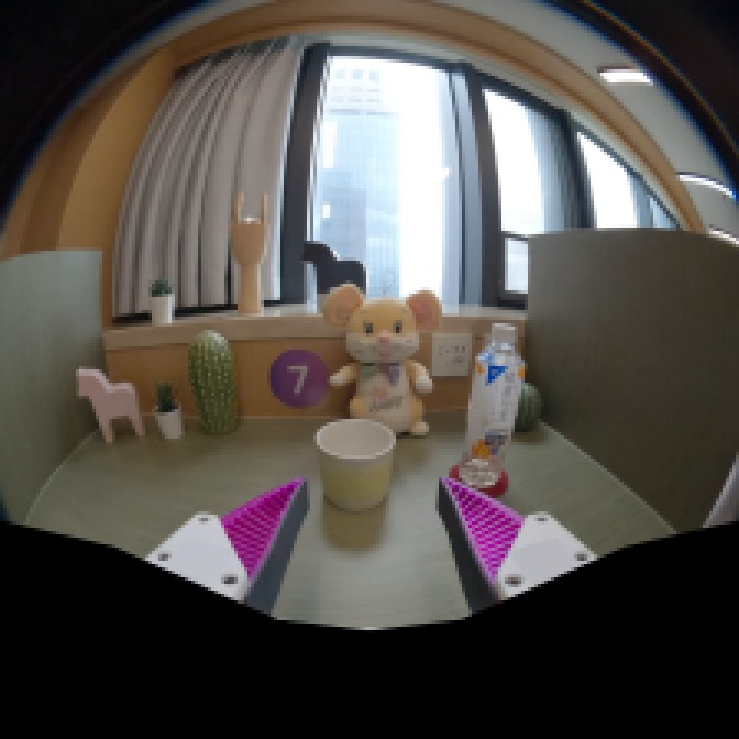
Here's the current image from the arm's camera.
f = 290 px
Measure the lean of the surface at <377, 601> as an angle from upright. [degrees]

90 deg

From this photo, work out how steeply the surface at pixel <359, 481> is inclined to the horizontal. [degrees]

86 deg

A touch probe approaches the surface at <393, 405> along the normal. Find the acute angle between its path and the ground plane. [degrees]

19 deg

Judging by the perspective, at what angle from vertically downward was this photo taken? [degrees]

73 deg

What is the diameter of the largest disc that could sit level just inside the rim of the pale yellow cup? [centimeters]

8.6 cm

